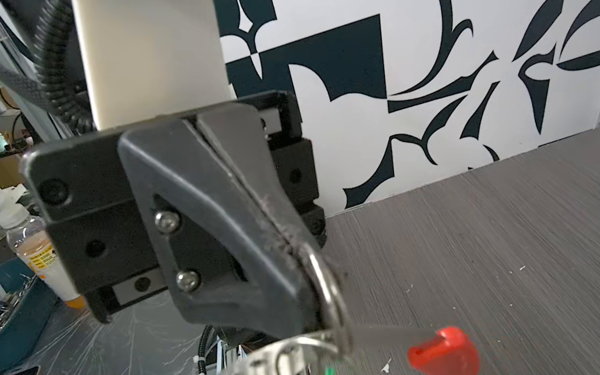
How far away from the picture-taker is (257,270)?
8.5 cm

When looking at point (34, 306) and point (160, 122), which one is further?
point (34, 306)

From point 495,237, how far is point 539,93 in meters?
0.348

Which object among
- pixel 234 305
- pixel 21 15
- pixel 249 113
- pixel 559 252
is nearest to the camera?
pixel 234 305

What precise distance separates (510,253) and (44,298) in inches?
32.00

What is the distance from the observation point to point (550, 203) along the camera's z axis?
0.582 meters

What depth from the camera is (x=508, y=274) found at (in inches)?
19.53

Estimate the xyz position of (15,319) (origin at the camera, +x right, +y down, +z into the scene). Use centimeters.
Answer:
(-46.7, 20.6, 60.3)

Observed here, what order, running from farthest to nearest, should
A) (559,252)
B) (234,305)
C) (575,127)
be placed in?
(575,127), (559,252), (234,305)

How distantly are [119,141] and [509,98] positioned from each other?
2.586 ft

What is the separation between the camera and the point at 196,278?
0.123 meters

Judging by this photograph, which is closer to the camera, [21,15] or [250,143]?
[250,143]

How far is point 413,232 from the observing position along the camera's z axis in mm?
615

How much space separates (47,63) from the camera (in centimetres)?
16.1

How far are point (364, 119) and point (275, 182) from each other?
632 millimetres

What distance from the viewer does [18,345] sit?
599 millimetres

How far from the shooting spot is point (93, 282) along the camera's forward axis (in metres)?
0.130

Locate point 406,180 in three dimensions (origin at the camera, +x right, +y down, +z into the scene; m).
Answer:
(0.233, -0.010, 0.785)

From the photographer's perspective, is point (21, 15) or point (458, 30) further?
point (458, 30)

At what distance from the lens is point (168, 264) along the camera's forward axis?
0.124 m

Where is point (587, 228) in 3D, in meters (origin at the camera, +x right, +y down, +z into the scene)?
(0.441, 0.060, 0.522)

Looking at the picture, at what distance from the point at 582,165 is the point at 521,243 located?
234mm

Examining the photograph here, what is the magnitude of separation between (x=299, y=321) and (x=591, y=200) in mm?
683
